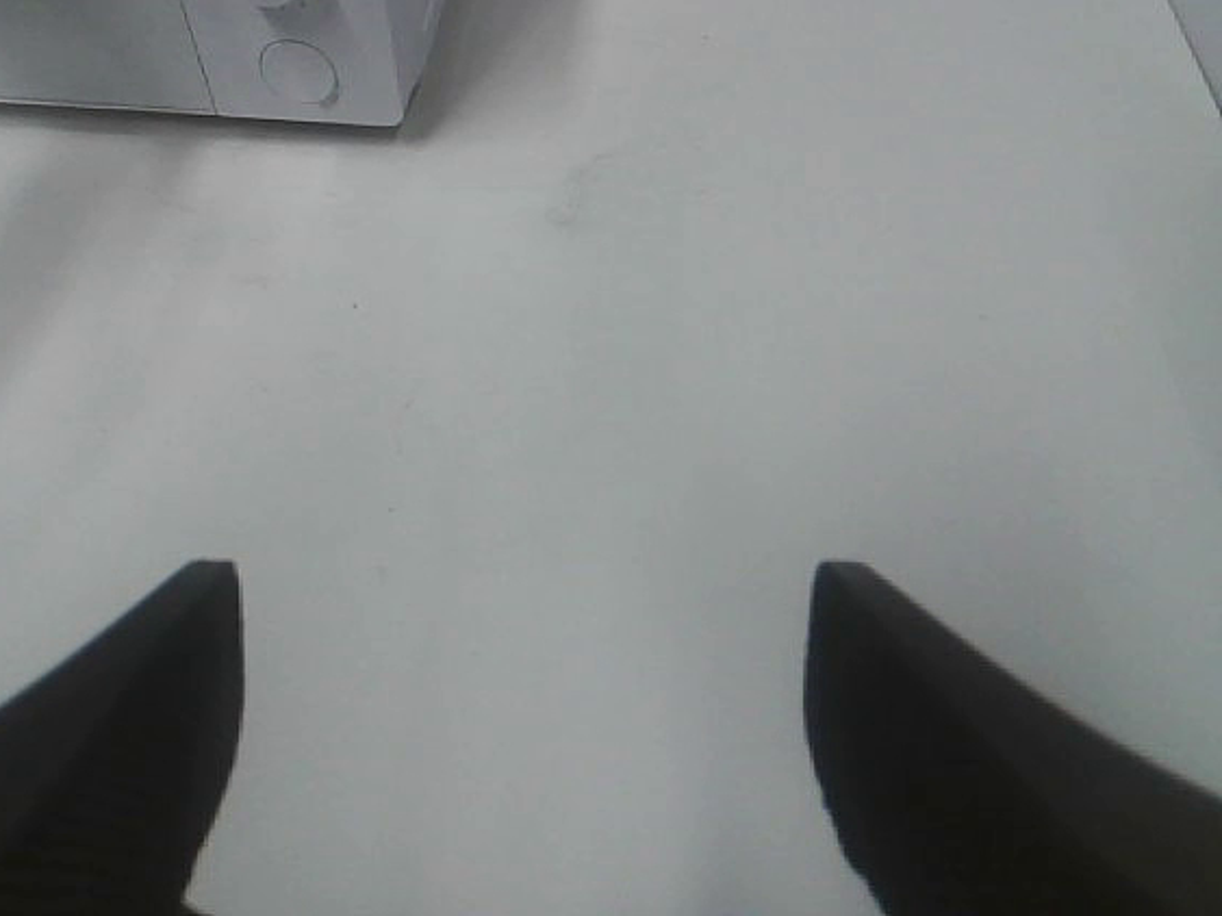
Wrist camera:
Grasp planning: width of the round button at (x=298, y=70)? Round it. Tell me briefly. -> The round button at (x=298, y=70) measures 3 centimeters across.
